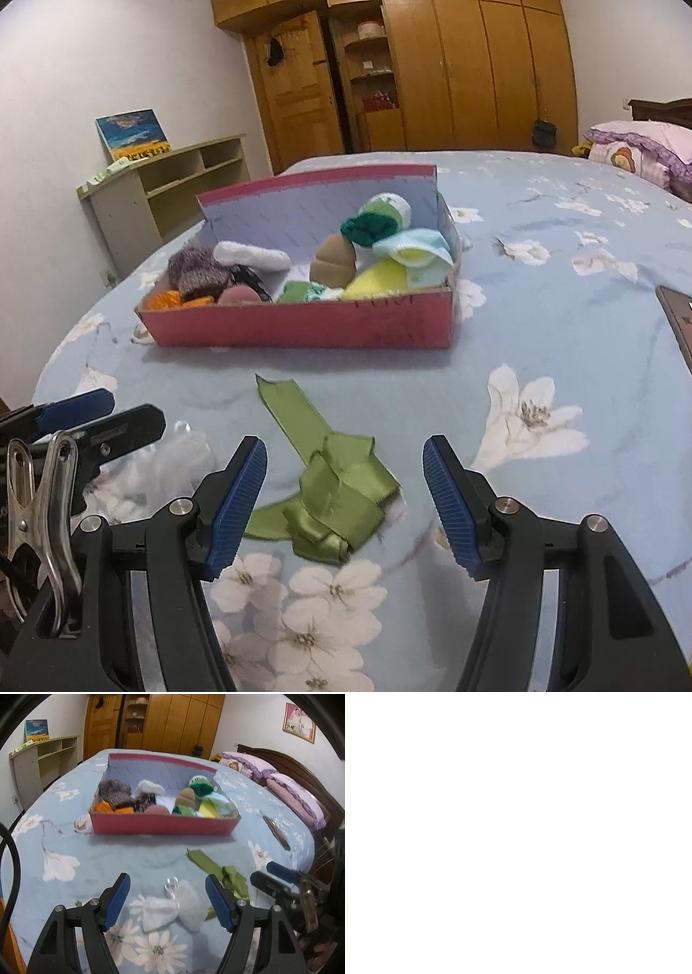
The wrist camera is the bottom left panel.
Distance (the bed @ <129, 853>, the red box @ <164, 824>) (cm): 7.0
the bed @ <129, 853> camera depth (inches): 7.4
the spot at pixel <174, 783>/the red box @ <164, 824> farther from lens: spot at pixel <174, 783>
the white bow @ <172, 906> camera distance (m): 0.139
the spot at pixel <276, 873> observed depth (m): 0.145
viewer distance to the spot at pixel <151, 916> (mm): 133
